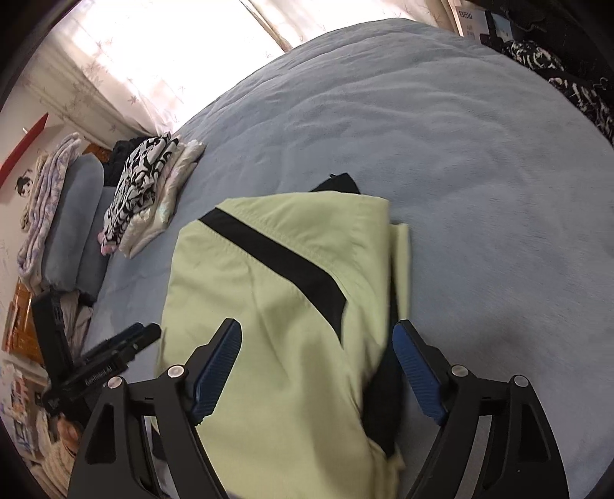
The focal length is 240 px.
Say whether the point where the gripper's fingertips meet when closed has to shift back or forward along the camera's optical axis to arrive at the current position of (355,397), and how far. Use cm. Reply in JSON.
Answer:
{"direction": "forward", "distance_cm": 6.6}

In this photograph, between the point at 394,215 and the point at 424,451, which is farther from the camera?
the point at 394,215

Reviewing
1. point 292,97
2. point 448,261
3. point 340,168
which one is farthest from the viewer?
point 292,97

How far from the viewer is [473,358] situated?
18.4 centimetres

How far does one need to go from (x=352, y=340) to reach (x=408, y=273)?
94 mm

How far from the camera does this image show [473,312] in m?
0.20

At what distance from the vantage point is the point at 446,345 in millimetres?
202

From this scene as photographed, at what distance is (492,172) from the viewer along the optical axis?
0.790ft

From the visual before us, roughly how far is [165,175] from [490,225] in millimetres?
784

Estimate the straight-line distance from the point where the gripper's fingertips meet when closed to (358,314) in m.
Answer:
0.12

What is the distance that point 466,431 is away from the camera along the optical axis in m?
0.04

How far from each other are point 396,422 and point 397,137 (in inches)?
15.44

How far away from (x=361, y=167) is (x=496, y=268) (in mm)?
237

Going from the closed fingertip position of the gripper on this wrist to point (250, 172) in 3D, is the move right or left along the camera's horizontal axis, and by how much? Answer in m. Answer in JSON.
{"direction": "left", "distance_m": 0.134}

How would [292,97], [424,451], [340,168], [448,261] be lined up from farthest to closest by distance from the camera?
[292,97] > [340,168] > [448,261] > [424,451]

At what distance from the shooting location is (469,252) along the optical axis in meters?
0.23

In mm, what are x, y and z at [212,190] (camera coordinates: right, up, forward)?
(-239, 170, 505)

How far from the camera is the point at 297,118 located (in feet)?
1.56

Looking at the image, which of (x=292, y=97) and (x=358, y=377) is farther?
(x=292, y=97)

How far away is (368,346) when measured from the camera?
219 mm

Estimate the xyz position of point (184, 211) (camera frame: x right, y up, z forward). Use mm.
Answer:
(-330, 132, 533)

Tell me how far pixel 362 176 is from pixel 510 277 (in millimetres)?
242

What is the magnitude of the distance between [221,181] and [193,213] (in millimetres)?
101

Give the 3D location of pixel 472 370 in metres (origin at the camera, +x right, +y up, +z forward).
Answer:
(0.159, -0.107, 0.179)

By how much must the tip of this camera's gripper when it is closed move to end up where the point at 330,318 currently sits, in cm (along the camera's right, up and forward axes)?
(1.7, -2.2, 11.4)

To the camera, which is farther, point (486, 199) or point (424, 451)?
point (486, 199)

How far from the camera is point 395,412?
0.19m
